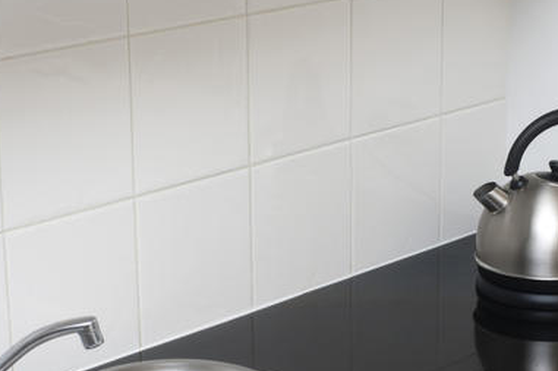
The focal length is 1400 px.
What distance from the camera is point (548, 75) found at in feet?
7.77

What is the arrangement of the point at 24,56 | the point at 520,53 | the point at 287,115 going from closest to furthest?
the point at 24,56 → the point at 287,115 → the point at 520,53

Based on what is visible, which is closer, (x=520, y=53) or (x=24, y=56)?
(x=24, y=56)

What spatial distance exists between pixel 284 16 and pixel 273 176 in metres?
0.23

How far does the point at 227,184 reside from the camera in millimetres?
1969

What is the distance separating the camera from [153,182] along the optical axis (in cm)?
187

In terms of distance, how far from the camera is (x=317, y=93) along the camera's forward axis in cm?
207

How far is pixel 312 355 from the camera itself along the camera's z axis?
191cm

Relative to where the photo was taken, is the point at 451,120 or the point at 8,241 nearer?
the point at 8,241

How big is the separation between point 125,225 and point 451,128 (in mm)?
696

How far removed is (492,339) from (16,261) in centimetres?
68

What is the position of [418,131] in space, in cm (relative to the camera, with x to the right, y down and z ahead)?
(22, -9, 226)

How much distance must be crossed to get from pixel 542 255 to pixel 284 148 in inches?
15.9

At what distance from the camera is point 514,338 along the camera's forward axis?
198 cm

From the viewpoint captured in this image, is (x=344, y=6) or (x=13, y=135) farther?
(x=344, y=6)

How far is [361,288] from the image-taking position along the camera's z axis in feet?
7.10

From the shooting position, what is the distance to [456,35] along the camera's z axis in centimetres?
229

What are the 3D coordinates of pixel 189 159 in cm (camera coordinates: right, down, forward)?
(-12, -4, 191)

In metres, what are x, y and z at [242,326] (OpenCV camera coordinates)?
(-0.05, 0.20, 2.00)

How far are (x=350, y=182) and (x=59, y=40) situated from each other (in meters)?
0.60

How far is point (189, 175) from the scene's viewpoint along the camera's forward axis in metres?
1.92

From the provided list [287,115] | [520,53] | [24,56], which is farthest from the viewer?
[520,53]

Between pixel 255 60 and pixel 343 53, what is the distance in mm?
183
